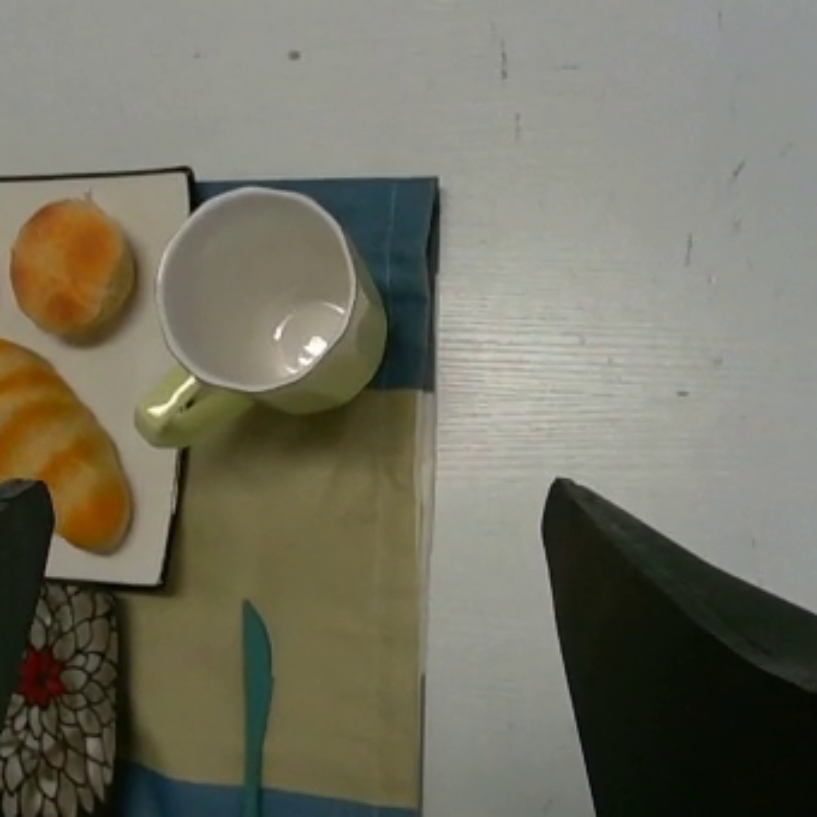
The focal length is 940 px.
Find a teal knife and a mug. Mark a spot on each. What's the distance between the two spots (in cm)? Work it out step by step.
Teal knife: at (255, 637), depth ≈ 45.3 cm
Mug: at (272, 318), depth ≈ 45.8 cm
Offset in the image plane ≈ 15.4 cm
Depth offset = 45.8 - 45.3 = 0.5 cm
Total distance = sqrt(offset in the image plane^2 + depth offset^2) = sqrt(15.4^2 + 0.5^2) = 15.4 cm
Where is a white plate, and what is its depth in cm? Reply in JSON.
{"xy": [118, 371], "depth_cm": 48.5}
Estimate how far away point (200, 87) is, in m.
0.513
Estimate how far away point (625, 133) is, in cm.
45.6
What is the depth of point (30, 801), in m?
0.466
